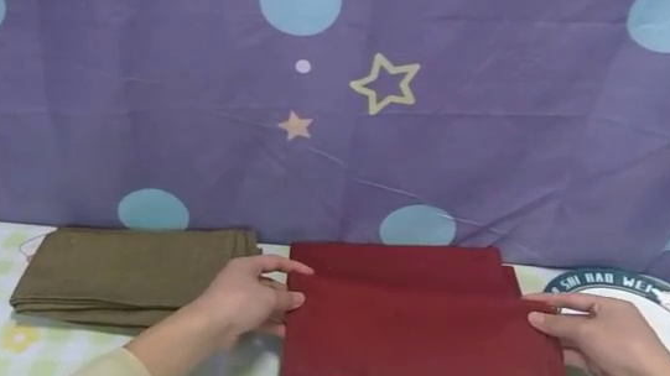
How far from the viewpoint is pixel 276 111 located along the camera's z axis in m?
0.599

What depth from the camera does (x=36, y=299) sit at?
56.0 centimetres

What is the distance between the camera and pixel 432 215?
2.222 feet

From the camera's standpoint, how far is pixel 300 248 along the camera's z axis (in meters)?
0.686

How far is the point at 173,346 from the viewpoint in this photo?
0.443 metres

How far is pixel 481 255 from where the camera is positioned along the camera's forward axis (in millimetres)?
695

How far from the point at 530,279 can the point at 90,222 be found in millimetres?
511

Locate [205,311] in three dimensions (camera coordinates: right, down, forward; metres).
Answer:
(-0.105, 0.111, 0.465)

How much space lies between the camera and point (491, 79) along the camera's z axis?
1.921ft

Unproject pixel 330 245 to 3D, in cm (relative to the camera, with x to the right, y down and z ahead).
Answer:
(-0.6, 7.5, 69.0)

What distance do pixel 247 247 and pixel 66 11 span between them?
32.6 cm

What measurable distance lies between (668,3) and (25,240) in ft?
2.307

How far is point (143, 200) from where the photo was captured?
669 millimetres

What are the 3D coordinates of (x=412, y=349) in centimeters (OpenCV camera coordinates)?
(7.0, 16.6, 55.1)

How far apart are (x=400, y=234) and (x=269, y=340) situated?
21.2cm

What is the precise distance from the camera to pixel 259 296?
1.642ft
